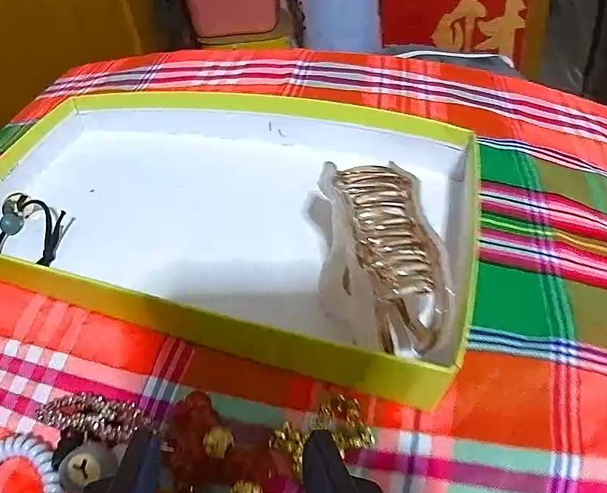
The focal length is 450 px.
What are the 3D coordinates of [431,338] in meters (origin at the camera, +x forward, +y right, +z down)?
(0.140, 0.042, 0.029)

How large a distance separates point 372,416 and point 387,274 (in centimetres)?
5.5

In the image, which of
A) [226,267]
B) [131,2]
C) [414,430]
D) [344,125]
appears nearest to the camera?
[414,430]

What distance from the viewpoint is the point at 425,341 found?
0.141 metres

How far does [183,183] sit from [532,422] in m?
0.217

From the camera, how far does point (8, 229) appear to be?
0.753 ft

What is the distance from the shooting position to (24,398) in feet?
0.529

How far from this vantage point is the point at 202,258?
0.697 feet

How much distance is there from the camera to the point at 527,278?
7.98 inches

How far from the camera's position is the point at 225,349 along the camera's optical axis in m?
0.172

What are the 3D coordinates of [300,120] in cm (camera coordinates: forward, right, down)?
(26.4, 0.0, -7.6)

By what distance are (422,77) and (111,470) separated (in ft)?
1.160

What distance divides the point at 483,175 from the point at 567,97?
0.187m

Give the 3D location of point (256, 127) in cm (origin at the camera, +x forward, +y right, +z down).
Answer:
(27.5, -2.8, -7.5)

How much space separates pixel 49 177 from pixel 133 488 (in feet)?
0.854

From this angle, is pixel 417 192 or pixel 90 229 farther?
pixel 90 229

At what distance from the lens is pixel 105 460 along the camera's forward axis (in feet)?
0.409

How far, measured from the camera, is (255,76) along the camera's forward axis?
1.166 feet

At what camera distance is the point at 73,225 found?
9.24 inches

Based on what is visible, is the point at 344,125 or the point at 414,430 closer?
the point at 414,430

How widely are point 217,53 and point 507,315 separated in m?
0.343

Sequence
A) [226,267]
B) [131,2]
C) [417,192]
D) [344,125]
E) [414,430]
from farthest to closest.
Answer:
[131,2]
[344,125]
[226,267]
[417,192]
[414,430]

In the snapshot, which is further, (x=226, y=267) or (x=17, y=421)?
(x=226, y=267)
